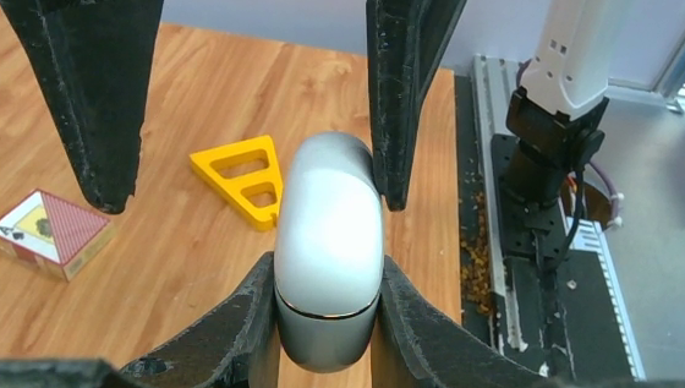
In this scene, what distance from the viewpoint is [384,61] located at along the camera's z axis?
10.4cm

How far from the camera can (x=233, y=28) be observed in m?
0.87

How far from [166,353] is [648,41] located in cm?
88.3

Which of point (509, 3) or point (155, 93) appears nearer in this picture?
point (155, 93)

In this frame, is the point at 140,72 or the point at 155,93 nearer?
the point at 140,72

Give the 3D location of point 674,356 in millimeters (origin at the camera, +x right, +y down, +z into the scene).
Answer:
(304, 149, 484)

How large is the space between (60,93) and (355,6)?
0.76 meters

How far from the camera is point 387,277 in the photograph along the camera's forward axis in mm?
123

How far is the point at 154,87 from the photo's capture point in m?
0.69

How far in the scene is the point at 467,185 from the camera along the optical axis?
641 mm

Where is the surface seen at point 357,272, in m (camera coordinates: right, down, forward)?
(0.003, 0.015, 0.102)

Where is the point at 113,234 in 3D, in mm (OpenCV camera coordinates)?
(-223, 39, 508)

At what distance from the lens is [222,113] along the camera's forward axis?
66.6 cm

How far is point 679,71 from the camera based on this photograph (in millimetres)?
793

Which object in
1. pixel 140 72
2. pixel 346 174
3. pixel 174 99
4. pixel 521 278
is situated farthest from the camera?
pixel 174 99

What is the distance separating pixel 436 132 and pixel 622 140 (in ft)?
0.86

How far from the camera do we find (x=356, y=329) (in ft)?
0.34

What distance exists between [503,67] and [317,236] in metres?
0.80

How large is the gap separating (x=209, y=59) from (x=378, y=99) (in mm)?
699

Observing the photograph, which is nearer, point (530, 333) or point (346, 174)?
point (346, 174)

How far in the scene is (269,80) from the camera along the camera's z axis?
734mm

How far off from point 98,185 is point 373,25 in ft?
0.24

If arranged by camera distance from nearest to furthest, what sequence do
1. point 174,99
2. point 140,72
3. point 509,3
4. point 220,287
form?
point 140,72
point 220,287
point 174,99
point 509,3
